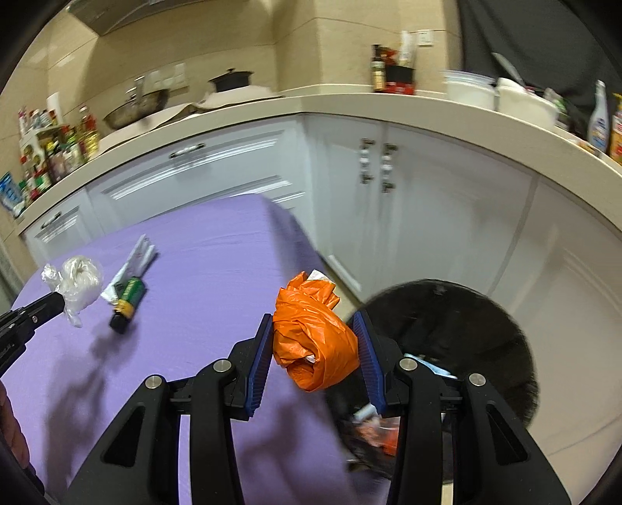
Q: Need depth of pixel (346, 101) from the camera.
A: It's 49.0cm away.
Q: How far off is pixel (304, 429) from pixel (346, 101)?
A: I'd say 62.8cm.
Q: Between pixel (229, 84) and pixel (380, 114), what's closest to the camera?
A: Pixel (380, 114) is nearer.
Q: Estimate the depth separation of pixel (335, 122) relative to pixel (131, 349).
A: Around 42.6cm deeper.
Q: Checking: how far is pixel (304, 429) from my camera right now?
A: 13.0cm, roughly.
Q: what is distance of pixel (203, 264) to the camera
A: 27.0cm from the camera.
